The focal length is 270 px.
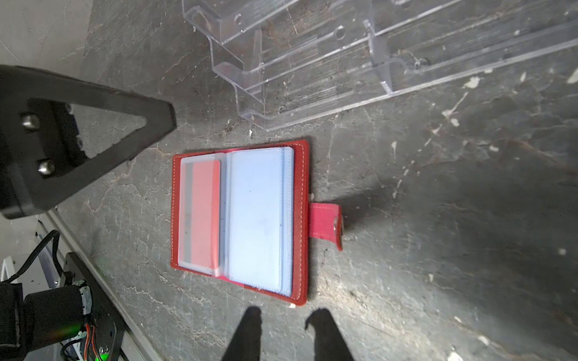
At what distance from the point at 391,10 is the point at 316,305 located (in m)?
0.183

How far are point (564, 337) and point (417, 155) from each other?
0.093m

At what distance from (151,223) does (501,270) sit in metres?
0.313

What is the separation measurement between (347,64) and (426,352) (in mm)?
163

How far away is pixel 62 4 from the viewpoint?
1.666 feet

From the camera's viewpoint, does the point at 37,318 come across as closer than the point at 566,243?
No

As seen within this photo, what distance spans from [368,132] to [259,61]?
11.5 centimetres

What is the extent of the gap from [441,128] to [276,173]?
107 mm

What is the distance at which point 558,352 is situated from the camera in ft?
0.392

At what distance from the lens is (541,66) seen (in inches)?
4.85

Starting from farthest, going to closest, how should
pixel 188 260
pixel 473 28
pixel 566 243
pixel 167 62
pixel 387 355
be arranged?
pixel 167 62
pixel 188 260
pixel 387 355
pixel 473 28
pixel 566 243

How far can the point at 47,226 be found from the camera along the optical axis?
0.541 metres

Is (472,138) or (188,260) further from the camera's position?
(188,260)

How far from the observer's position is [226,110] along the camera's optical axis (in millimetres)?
249

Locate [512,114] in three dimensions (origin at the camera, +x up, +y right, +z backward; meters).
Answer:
(0.030, 0.106, -0.129)

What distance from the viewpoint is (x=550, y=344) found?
121 mm

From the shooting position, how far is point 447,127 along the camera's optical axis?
14.4 centimetres

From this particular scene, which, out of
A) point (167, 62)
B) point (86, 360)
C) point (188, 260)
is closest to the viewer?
point (188, 260)

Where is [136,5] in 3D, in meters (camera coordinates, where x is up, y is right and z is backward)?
(0.230, -0.212, -0.369)

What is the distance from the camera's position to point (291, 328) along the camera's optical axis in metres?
0.198

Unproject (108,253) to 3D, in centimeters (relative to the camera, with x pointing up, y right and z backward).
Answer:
(-9.1, -24.2, -37.3)

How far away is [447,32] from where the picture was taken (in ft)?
0.476

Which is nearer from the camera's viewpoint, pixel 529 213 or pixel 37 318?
pixel 529 213
